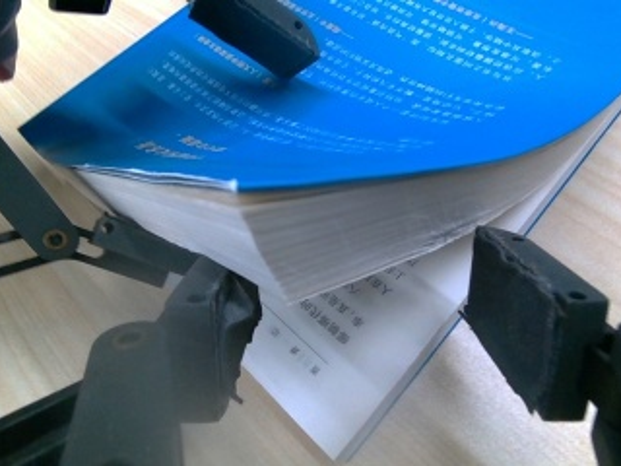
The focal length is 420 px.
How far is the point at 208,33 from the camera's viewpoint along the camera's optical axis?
17.9 centimetres

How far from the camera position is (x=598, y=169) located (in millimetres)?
160

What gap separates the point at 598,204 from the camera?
15.4 cm

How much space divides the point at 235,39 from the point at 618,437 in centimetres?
15.2

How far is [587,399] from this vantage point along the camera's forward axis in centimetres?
7.2

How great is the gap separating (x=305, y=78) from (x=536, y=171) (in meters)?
0.086

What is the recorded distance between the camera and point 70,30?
24.2cm

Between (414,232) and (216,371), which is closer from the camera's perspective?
(216,371)

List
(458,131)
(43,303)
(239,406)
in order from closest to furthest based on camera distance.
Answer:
(458,131) → (239,406) → (43,303)

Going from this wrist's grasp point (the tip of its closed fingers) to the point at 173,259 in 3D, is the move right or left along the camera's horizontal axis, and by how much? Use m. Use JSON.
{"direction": "left", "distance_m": 0.056}

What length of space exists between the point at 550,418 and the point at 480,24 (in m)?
0.138

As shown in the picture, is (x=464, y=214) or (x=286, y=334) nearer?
(x=464, y=214)

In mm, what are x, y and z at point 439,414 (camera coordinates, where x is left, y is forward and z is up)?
(-41, 132, -58)

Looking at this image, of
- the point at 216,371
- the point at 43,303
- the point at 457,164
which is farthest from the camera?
the point at 43,303

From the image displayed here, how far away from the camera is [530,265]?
0.080 meters

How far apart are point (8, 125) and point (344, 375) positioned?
0.204 meters

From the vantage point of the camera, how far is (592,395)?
6.9cm

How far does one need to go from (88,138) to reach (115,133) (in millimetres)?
11

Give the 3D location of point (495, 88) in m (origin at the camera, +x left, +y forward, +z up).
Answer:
(-0.060, 0.135, 0.047)

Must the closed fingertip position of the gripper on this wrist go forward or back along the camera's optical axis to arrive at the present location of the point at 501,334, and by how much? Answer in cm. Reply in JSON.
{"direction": "back", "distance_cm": 2.4}

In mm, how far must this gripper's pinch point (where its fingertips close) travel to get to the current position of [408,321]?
46

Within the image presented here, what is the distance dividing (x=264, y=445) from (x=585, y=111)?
14.0 centimetres

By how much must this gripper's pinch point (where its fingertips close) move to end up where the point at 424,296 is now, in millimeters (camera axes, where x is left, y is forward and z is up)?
(-27, 37, -14)

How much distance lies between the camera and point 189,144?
14.2cm

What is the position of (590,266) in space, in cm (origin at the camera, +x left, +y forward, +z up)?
(-10.0, 14.5, -1.2)

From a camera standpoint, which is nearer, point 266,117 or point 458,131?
point 458,131

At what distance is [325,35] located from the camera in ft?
0.548
